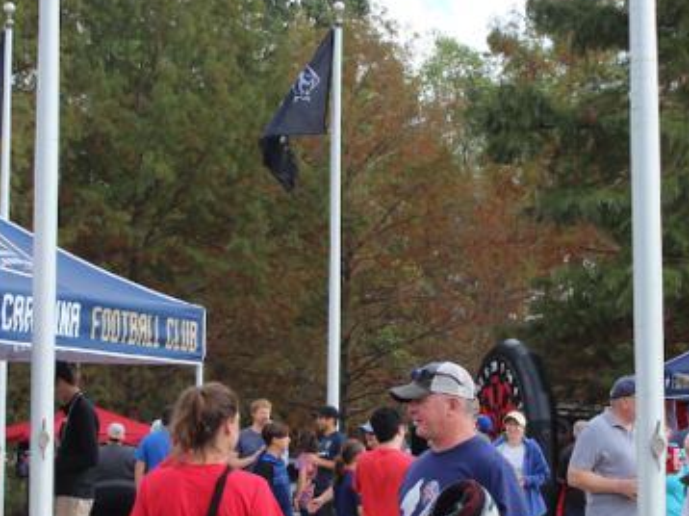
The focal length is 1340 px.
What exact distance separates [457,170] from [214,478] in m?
23.5

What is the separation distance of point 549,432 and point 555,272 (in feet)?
25.1

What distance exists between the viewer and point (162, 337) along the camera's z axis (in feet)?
32.6

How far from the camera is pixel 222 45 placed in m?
29.1

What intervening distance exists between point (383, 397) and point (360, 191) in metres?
4.95

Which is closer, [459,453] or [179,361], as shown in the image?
[459,453]

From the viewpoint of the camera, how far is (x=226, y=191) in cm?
2815

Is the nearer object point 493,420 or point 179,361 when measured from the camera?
point 179,361

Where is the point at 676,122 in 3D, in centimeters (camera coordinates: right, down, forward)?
(580, -237, 2329)

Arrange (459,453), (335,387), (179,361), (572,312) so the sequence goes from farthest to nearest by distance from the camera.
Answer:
(572,312)
(335,387)
(179,361)
(459,453)

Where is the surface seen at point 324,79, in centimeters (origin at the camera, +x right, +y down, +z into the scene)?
(-25, -225, 1712)

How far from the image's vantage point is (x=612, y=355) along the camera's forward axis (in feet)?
80.1

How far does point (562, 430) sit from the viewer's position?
2091 centimetres

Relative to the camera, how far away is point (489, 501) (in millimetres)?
4437

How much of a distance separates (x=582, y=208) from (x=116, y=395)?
10.7 meters

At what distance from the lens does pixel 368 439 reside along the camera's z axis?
13.4 metres

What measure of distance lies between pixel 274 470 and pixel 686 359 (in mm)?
6808

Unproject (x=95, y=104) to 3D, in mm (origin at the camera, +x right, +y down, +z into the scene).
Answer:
(-5044, -3091, 27617)

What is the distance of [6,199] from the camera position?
15.8 metres

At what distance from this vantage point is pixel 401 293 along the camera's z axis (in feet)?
92.3

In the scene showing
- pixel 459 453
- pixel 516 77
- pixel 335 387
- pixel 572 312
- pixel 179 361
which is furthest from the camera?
pixel 516 77

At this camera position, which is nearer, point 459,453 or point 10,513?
point 459,453

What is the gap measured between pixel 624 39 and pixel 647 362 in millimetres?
20738
